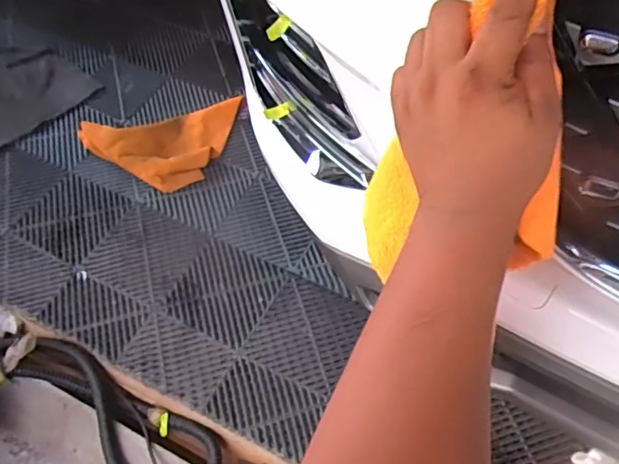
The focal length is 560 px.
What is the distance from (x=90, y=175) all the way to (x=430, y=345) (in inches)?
47.72

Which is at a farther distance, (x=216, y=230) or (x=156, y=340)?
(x=216, y=230)

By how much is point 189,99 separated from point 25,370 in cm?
80.0

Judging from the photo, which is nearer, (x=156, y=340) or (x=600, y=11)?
(x=600, y=11)

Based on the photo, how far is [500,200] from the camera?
1.061 feet

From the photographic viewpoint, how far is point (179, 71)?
159.7 cm

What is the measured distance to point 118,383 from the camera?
1.06 m

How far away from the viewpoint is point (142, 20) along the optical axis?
1690 mm

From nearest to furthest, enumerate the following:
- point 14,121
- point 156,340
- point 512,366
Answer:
point 512,366
point 156,340
point 14,121

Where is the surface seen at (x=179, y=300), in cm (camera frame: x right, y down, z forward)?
(-26.3, 13.9, 114.1)

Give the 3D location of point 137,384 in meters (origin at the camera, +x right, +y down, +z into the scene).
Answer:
(-0.326, 0.289, 1.067)

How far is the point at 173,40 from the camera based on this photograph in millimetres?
1657

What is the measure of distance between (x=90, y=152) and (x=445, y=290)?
1.25 metres

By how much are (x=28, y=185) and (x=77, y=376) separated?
51.4 cm

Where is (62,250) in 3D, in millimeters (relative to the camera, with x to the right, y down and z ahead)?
(-542, 40, 1236)

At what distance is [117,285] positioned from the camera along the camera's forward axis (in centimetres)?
116.7

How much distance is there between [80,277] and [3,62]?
0.86m

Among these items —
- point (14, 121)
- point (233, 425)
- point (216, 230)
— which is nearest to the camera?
point (233, 425)

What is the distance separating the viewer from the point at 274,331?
1099 mm

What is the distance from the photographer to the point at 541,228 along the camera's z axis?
41.2cm

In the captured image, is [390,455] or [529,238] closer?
[390,455]

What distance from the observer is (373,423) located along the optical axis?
0.30 metres

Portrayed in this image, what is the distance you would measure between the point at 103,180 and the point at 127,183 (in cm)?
6.5
